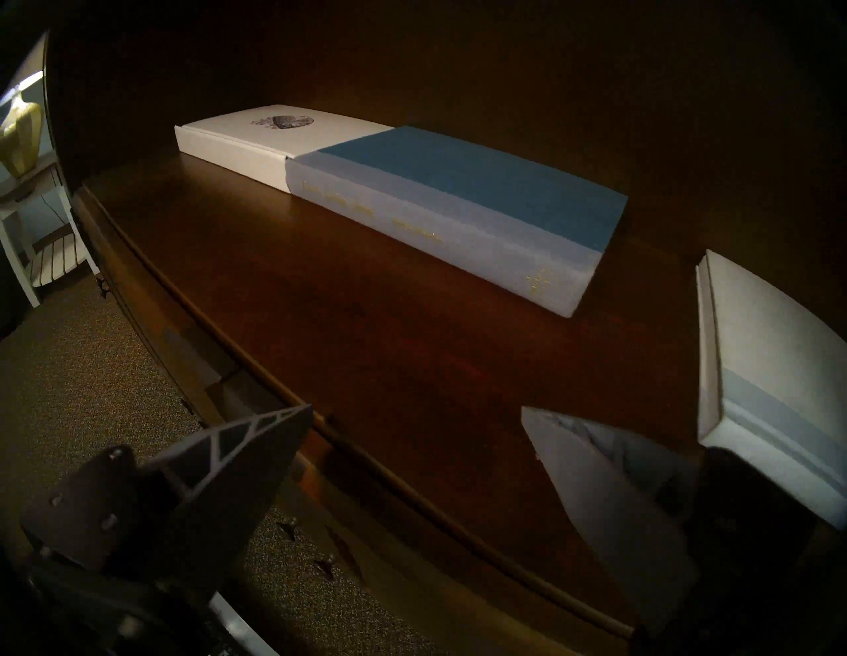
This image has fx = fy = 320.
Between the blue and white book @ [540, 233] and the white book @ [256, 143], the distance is 0.25m.
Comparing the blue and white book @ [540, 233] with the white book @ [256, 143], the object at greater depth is the white book.
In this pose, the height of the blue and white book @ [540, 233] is 0.03m.
